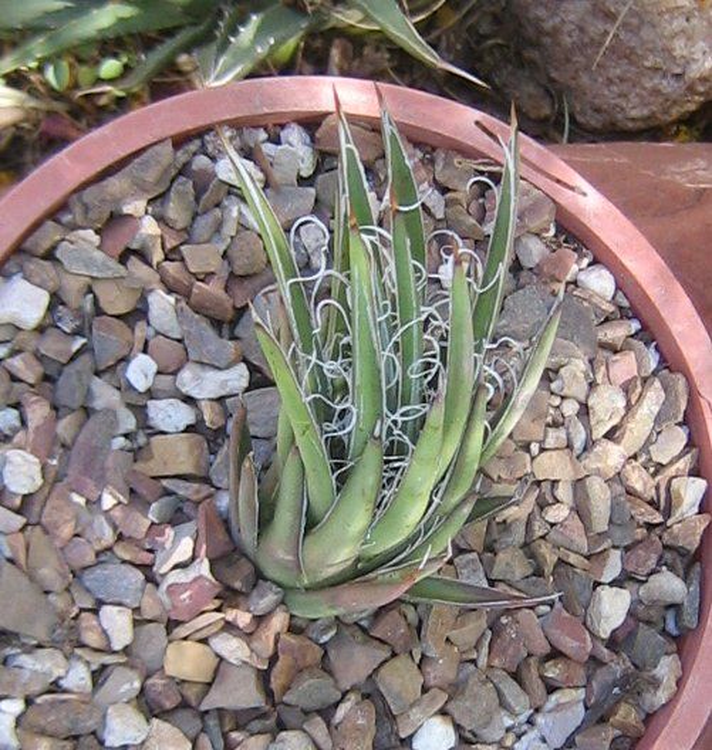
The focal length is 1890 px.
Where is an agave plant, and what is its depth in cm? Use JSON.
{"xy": [381, 398], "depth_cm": 47.6}
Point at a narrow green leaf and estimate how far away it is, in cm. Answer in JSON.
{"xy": [405, 259], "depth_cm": 50.0}
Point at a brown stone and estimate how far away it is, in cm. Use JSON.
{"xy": [91, 455], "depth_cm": 53.2}
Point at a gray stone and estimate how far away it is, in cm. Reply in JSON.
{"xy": [125, 186], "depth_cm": 55.2}
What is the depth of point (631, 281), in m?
0.59
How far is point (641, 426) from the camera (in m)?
0.58
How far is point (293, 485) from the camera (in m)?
0.49
